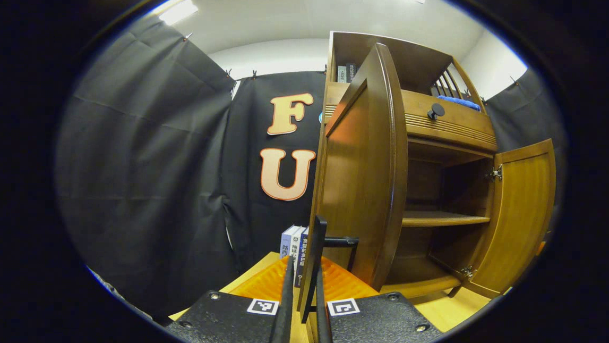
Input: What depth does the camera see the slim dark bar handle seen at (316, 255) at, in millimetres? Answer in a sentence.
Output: Looking through the camera, the slim dark bar handle seen at (316, 255) is about 109 millimetres away.
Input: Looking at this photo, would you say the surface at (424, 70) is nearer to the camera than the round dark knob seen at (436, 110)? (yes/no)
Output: no
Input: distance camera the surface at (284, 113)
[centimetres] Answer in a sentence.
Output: From where the picture was taken, the surface at (284, 113) is about 90.9 centimetres away.
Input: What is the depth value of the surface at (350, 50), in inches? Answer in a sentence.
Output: The camera sees the surface at (350, 50) at a depth of 22.1 inches.
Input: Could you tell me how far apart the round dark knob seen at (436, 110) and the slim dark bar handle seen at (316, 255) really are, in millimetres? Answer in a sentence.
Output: In the real scene, the round dark knob seen at (436, 110) and the slim dark bar handle seen at (316, 255) are separated by 404 millimetres, point to point.
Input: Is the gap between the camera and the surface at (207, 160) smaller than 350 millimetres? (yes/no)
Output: no
